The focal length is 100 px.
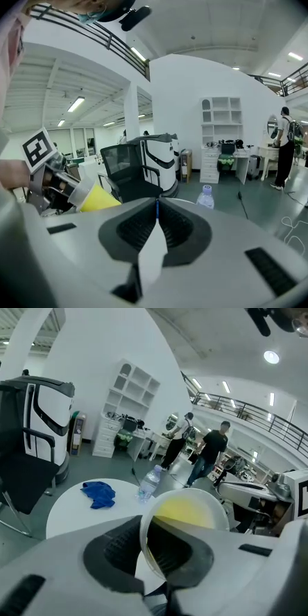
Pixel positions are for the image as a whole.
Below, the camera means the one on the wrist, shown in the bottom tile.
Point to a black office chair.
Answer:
[5, 447]

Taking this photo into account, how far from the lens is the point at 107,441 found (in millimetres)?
1758

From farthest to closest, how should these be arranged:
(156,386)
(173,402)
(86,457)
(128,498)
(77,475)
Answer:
(173,402), (156,386), (86,457), (77,475), (128,498)

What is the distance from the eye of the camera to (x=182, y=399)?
113.29 inches

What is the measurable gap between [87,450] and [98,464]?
0.54m

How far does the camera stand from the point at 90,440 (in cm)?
207.0

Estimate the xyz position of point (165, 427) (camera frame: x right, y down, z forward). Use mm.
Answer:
(353, -1034, 3085)

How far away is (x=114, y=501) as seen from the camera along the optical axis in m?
0.39

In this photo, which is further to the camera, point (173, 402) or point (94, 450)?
point (173, 402)

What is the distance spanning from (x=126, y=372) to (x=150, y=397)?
2.462 ft

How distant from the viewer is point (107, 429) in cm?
164.3

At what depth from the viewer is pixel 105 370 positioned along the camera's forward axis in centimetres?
144.9

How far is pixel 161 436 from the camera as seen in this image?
108.32 inches

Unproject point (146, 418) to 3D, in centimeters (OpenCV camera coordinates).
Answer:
(-18.7, -108.6, 250.9)

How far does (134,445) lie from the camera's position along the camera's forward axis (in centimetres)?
249.8

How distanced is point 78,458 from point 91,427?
811 millimetres

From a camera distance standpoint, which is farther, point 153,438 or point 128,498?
point 153,438

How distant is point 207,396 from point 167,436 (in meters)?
4.18
